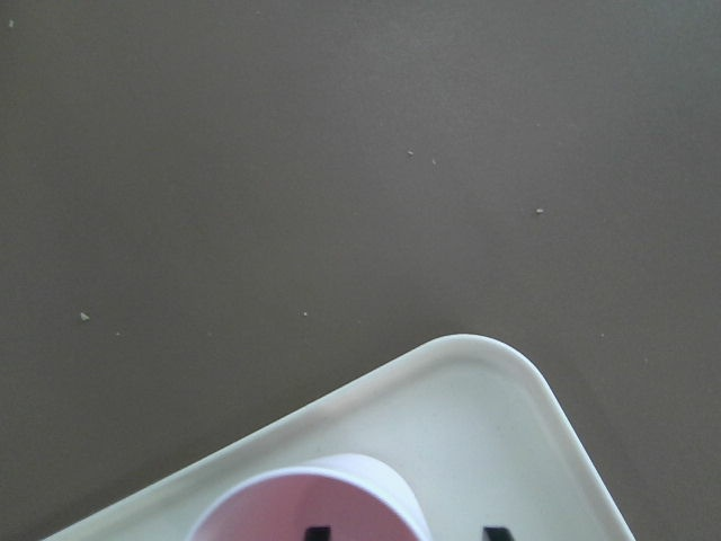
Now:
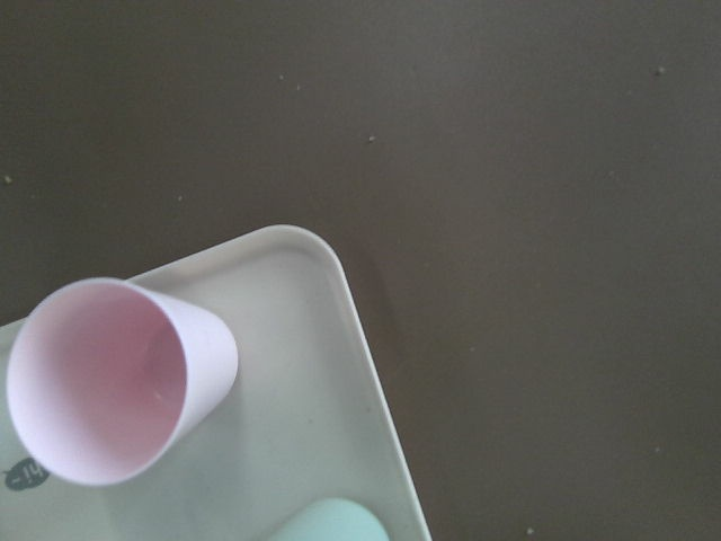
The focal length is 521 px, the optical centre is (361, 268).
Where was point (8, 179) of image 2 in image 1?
[84, 316]
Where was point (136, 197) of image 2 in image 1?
[251, 319]
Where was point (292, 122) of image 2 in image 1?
[434, 200]
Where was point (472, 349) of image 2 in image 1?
out of view
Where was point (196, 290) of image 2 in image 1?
[347, 430]
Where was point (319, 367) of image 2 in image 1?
[531, 515]
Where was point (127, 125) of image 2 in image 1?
[227, 232]
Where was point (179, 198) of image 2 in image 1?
[306, 314]
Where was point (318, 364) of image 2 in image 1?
[528, 511]
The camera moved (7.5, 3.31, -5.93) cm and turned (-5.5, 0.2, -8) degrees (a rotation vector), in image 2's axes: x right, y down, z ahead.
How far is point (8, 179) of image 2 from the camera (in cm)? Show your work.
Same point in image 1: (84, 316)
Lens distortion: small
Corrected for the turn = (84, 316) rotated by (5.5, -0.2, 8) degrees = (81, 227)
Shift in x = 81 - 8 = 73 px
Pixels from centre = 81 - 361 = -280 px
Depth = (focal length * move right - pixels from centre * move ahead) / shift = (521 * 7.5 - (-280) * (-5.93)) / 73 = (3907.5 - 1660.4) / 73 = 2247.1 / 73 = 30.8 cm
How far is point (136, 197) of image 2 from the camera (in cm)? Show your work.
Same point in image 1: (251, 319)
Lens distortion: small
Corrected for the turn = (251, 319) rotated by (5.5, -0.2, 8) degrees = (247, 253)
Shift in x = 247 - 136 = 111 px
Pixels from centre = 247 - 361 = -114 px
Depth = (focal length * move right - pixels from centre * move ahead) / shift = (521 * 7.5 - (-114) * (-5.93)) / 111 = (3907.5 - 676.02) / 111 = 3231.48 / 111 = 29.1 cm
